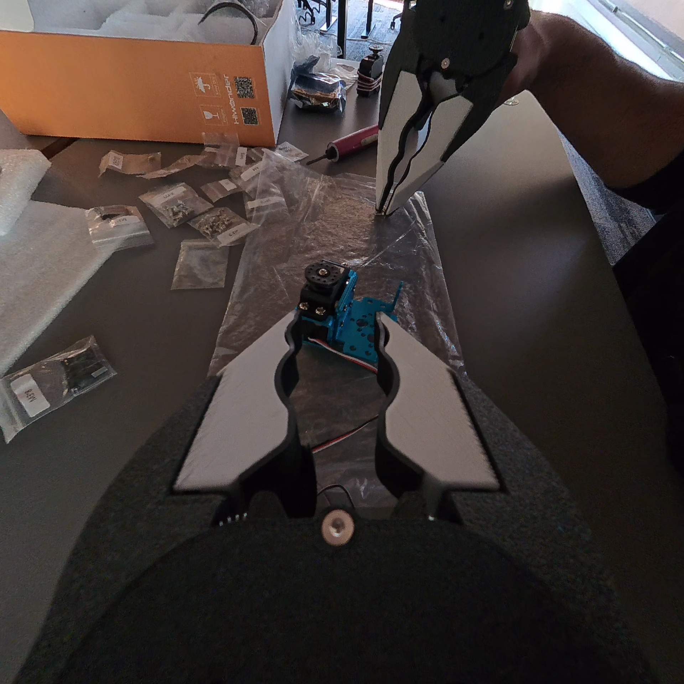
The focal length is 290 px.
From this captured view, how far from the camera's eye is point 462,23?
0.655 feet

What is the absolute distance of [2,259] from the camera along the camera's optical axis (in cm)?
22.5

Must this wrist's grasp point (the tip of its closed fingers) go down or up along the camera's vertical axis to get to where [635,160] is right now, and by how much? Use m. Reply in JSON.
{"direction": "up", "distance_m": 0.182}

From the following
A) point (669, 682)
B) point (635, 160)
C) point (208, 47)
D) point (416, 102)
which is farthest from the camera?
point (635, 160)

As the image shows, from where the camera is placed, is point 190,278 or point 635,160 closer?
point 190,278

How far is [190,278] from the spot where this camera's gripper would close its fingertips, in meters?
0.150

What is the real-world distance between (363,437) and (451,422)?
0.345 feet

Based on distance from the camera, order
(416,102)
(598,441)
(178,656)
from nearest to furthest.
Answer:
(178,656) < (598,441) < (416,102)

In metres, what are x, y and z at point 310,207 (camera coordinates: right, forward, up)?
(-0.031, 0.287, 0.134)

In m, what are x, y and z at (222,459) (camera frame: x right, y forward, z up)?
(-0.028, 0.067, -0.027)

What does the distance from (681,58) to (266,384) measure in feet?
10.556

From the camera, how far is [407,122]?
237 mm

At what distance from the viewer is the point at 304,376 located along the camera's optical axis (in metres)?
0.193

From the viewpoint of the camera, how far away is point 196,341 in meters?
0.202

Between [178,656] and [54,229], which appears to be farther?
[54,229]

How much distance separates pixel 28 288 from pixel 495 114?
593mm

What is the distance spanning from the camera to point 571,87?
0.287m

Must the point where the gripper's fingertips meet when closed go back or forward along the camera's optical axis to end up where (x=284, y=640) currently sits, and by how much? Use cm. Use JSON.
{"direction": "back", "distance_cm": 11.3}

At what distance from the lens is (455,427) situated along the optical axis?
0.075m

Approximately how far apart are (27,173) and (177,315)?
223mm

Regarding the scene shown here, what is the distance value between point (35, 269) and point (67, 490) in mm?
177

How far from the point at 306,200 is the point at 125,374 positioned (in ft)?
0.724

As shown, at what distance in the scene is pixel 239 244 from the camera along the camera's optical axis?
0.832ft

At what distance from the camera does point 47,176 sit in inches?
11.37

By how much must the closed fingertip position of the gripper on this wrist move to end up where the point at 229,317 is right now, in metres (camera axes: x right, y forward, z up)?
(-0.084, 0.061, 0.004)

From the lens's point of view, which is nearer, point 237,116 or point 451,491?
point 451,491

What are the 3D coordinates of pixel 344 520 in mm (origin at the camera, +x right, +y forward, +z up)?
(0, 54, -33)
